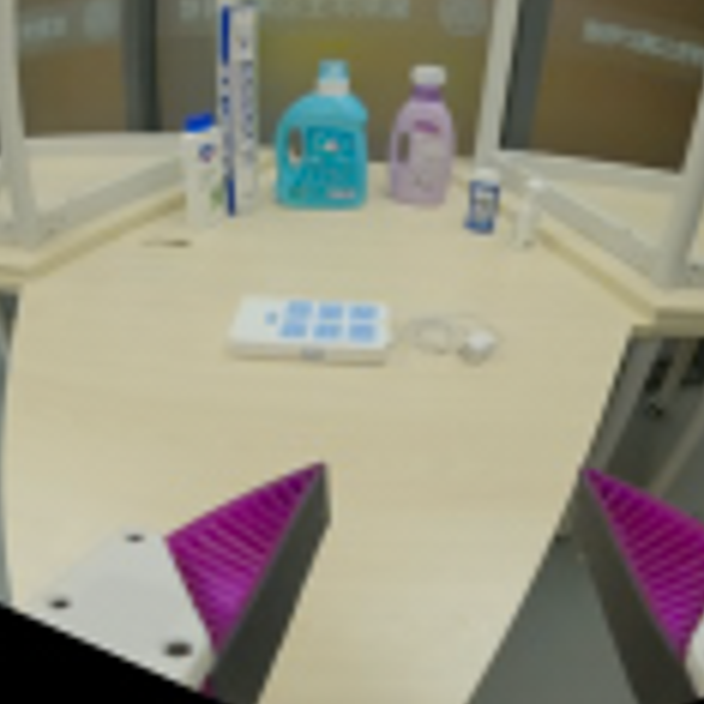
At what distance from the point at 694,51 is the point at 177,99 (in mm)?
1389

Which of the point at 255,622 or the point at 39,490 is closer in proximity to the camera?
the point at 255,622

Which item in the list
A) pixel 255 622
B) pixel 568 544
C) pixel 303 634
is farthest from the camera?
pixel 568 544

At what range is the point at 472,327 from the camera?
0.716 meters

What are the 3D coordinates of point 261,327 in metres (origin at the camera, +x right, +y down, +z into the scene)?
(-0.116, -0.028, 0.666)

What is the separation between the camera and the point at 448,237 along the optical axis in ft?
3.000

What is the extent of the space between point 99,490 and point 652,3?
57.79 inches

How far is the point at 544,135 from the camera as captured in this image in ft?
3.962

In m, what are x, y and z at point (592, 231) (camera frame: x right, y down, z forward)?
(0.427, -0.211, 0.854)

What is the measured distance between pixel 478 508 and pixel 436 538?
0.055 metres

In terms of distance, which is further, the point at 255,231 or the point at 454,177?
the point at 454,177

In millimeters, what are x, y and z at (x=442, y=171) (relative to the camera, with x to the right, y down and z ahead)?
(169, -348, 966)

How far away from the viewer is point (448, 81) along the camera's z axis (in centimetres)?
114.8

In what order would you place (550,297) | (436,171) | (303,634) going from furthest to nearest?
(436,171) > (550,297) > (303,634)

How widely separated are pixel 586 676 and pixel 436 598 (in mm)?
890

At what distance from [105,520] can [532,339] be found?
58.1cm

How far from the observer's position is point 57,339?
2.227 ft

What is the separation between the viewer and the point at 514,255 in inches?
34.18

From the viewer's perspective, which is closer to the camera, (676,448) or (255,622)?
(255,622)

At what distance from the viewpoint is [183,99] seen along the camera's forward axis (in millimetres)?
1239

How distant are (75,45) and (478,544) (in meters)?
1.517

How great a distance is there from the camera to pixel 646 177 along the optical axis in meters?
1.070

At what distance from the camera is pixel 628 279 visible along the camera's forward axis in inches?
29.84
